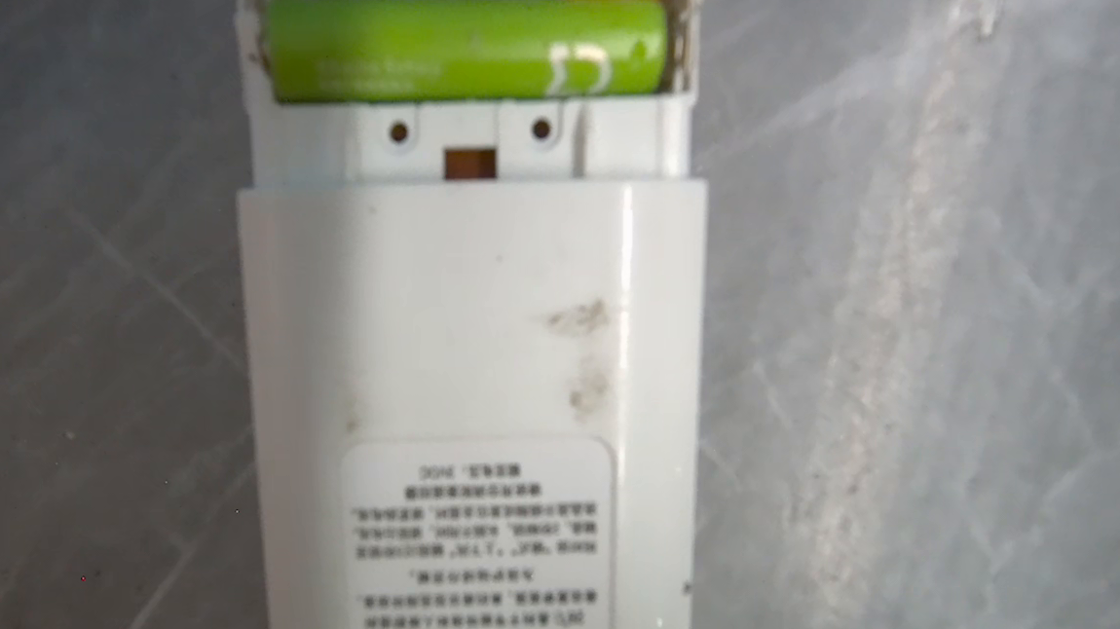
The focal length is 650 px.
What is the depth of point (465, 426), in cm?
7.5
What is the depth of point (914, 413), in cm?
8.7
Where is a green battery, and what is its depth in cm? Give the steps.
Location: (349, 47)
Endpoints: (266, 48), (667, 48)
Size in the image = 667 - 266 = 401 px
Physical size ~ 4.3 cm
Depth = focal length * physical size / size in the image = 650 * 4.3 / 401 = 7.0 cm
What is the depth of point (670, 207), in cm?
7.3
